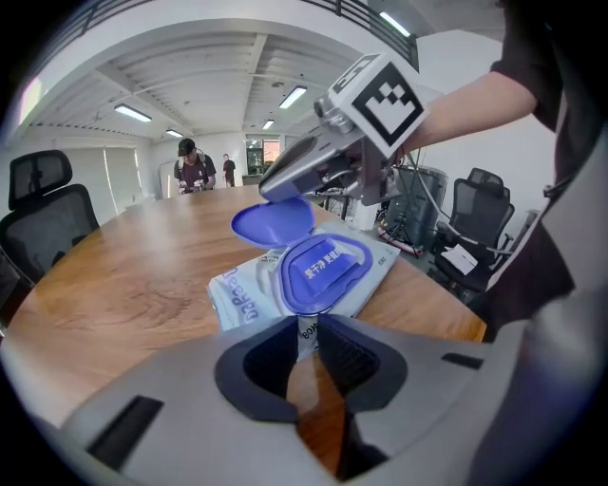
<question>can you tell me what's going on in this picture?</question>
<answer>a gripper is at a wooden table with an open-lidded pack of wipes on it, while someone holds another device with a black and white marker cube over it and other people stand in the background of a bright room.</answer>
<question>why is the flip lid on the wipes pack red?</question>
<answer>it's not red, the lid is blue.</answer>
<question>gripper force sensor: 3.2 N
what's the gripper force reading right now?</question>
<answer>3.2 newtons</answer>
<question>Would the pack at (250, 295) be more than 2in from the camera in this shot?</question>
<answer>yes</answer>
